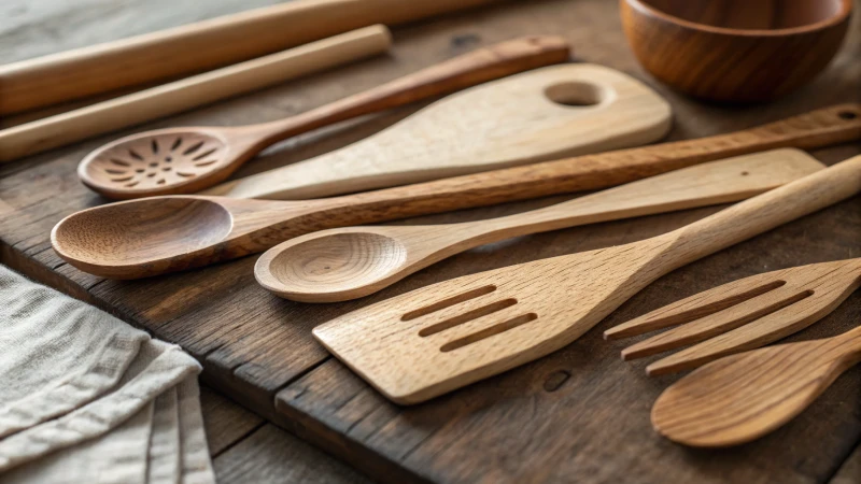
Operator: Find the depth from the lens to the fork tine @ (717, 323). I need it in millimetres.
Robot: 497 millimetres from the camera.
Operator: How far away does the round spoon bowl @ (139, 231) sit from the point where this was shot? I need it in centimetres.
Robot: Estimated at 55.6 centimetres.
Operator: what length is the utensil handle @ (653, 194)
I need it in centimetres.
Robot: About 16.8 centimetres.
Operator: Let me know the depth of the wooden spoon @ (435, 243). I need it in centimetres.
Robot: I'd say 54.6 centimetres.
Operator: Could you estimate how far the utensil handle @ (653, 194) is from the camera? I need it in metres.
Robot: Estimated at 0.584 metres.
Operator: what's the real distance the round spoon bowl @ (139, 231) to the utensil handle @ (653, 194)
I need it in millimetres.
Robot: Close to 228 millimetres.
